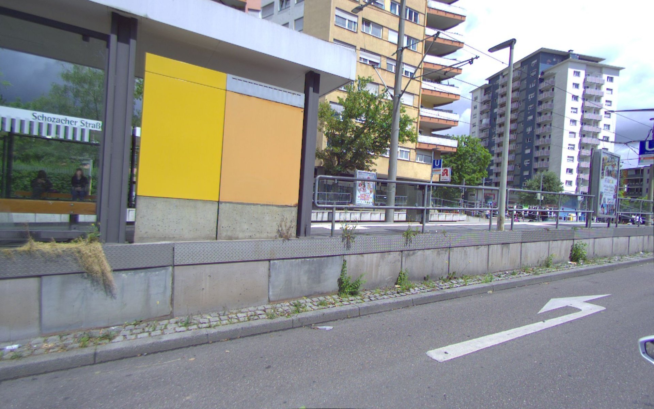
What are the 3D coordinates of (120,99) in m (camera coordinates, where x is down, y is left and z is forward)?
(-1.15, 2.33, 3.73)

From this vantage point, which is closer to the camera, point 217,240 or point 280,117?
point 217,240

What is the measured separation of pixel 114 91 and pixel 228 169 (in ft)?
4.72

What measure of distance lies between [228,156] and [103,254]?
173cm

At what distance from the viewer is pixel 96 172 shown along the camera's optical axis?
3.58 metres

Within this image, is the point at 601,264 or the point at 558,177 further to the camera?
the point at 558,177

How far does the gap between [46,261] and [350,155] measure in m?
24.6

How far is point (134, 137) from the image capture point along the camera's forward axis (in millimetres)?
3693

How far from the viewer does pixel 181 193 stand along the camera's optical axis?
401 cm

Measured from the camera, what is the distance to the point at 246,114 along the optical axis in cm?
437

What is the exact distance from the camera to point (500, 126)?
743 cm

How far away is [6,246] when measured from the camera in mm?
3204

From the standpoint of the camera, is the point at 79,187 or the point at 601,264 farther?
the point at 79,187

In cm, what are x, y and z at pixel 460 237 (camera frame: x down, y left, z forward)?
(56, -257, 658)

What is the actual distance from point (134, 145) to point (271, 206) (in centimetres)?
175

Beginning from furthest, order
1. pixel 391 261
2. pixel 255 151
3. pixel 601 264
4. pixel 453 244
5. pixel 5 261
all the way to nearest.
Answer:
pixel 601 264 > pixel 453 244 > pixel 391 261 > pixel 255 151 > pixel 5 261

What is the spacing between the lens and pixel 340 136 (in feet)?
84.2

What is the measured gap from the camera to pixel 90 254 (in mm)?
3524

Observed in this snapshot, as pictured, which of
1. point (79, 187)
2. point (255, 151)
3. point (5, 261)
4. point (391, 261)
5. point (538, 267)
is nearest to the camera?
point (5, 261)

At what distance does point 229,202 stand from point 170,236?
31.4 inches

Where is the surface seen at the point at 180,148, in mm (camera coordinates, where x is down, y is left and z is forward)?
(-669, 1770, 3986)

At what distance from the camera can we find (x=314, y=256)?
4954mm

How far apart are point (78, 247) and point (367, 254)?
3764mm
